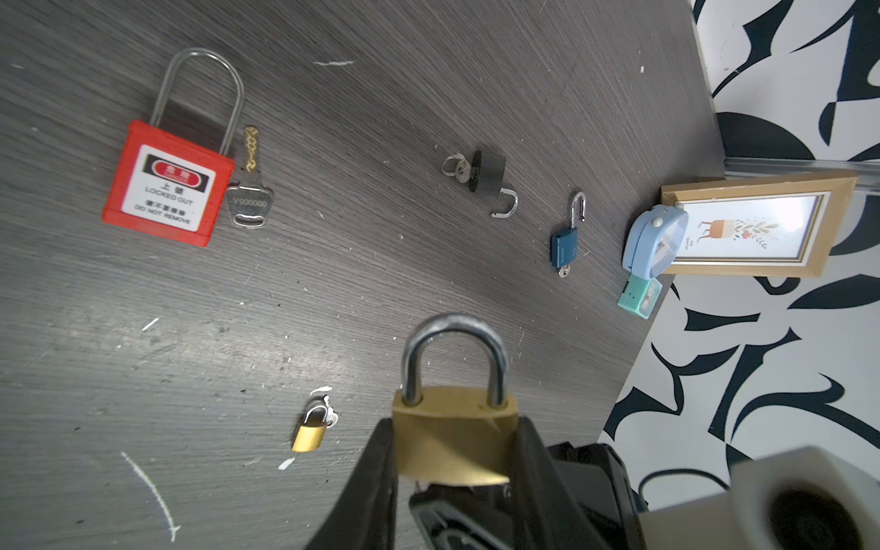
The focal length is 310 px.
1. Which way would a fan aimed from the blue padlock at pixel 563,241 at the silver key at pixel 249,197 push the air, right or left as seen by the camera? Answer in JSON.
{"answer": "left"}
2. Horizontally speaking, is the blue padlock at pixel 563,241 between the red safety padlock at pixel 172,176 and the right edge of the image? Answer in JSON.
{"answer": "yes"}
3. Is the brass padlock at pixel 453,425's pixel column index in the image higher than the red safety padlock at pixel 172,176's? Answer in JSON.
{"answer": "yes"}
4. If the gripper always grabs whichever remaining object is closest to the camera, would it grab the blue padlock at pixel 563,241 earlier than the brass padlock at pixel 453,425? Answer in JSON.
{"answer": "no"}
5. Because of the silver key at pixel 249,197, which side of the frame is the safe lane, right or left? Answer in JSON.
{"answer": "right"}
